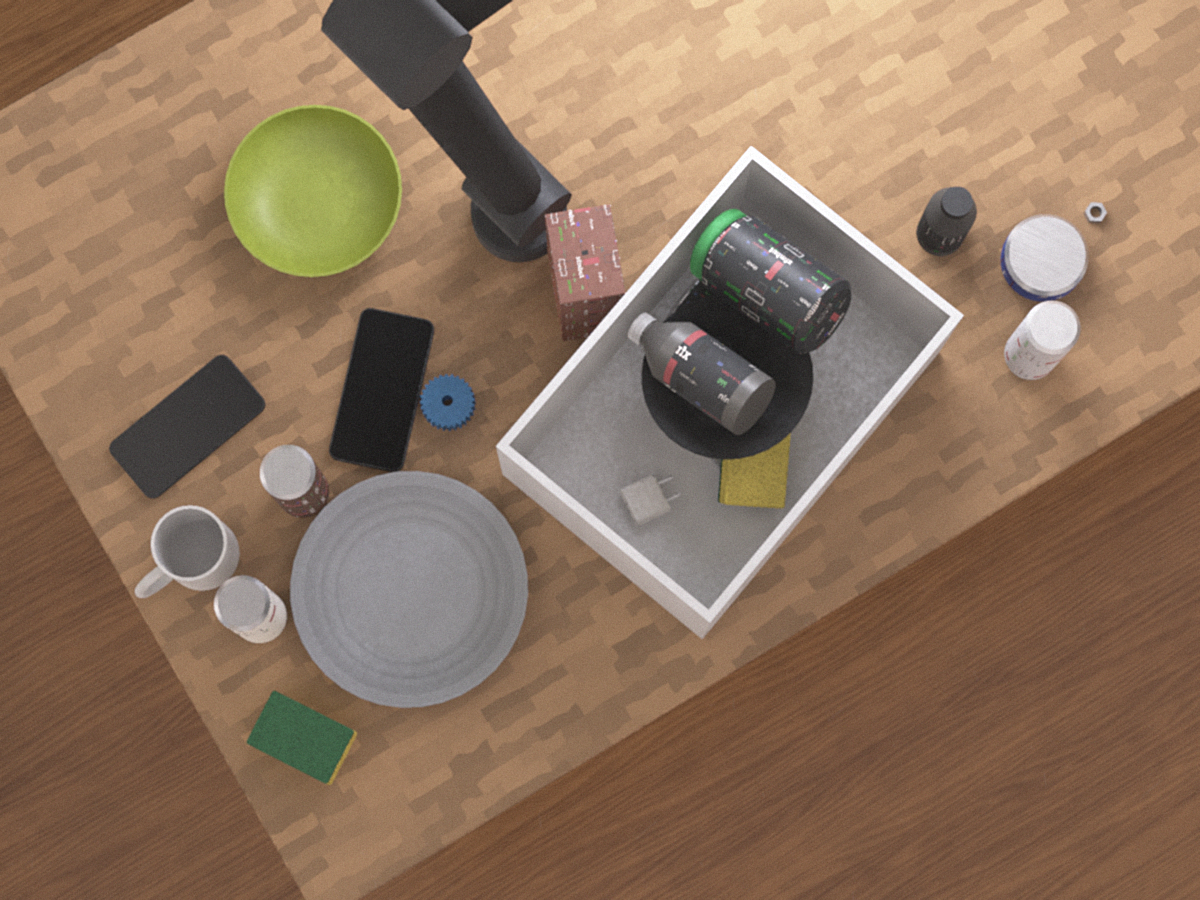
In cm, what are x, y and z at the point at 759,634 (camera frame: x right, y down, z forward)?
(15.9, 18.4, 245.9)

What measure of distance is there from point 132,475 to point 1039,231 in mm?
947

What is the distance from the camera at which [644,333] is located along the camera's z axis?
7.829 feet

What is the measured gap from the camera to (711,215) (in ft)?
7.871

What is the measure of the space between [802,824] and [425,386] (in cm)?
100.2

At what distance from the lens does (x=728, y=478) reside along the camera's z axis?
2.434 metres

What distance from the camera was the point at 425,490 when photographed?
2.465 meters

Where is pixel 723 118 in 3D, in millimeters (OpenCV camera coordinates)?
(128, -343, 2548)

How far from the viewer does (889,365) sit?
250.1 cm

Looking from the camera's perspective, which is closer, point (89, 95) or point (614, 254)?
point (614, 254)

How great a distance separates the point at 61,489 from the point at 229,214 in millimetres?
901

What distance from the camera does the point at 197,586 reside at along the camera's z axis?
243.1cm

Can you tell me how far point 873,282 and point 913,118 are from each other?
22.0cm

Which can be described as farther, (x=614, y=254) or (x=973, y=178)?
(x=973, y=178)

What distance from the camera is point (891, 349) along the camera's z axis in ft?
8.216

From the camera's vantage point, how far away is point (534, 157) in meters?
2.433

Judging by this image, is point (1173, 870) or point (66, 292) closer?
point (66, 292)

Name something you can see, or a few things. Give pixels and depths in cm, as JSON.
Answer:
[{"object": "nut", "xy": [1097, 207], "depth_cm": 252.6}, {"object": "plug", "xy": [647, 499], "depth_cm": 246.2}]
